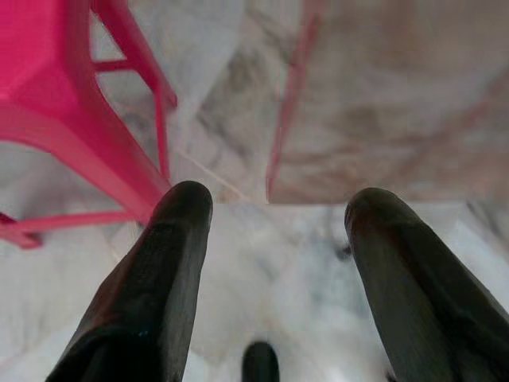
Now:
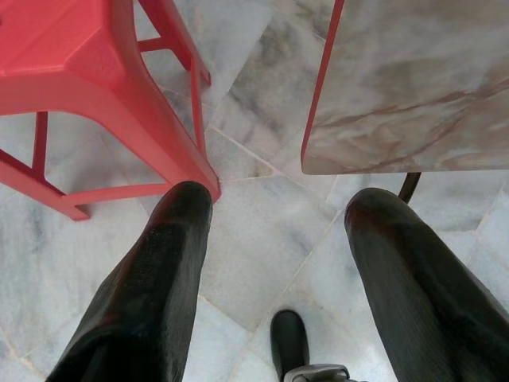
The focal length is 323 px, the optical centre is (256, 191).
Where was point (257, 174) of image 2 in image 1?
[223, 200]
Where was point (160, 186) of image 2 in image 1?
[118, 213]
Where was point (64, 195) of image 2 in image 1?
[12, 221]
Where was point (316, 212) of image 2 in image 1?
[283, 239]
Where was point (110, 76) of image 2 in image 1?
[62, 105]
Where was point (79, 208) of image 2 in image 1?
[28, 235]
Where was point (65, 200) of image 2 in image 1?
[13, 227]
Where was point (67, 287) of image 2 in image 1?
[12, 323]
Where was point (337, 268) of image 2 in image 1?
[303, 296]
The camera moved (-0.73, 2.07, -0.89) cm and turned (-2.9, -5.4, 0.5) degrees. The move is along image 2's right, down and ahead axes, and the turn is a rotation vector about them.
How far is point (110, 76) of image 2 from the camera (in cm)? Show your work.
In image 1: (62, 105)
Lens distortion: small
Corrected for the turn = (62, 105) rotated by (2.9, 5.4, -0.5) degrees = (98, 94)
Disparity in y = 94 − 76 = 18 px
Pixels from centre = 94 − 191 = -97 px
Depth = (focal length × move down − pixels from centre × move ahead) ÷ disparity = (323 × 2.07 − (-97) × (-0.89)) ÷ 18 = (668.61 − 86.33) ÷ 18 = 582.28 ÷ 18 = 32.3 cm
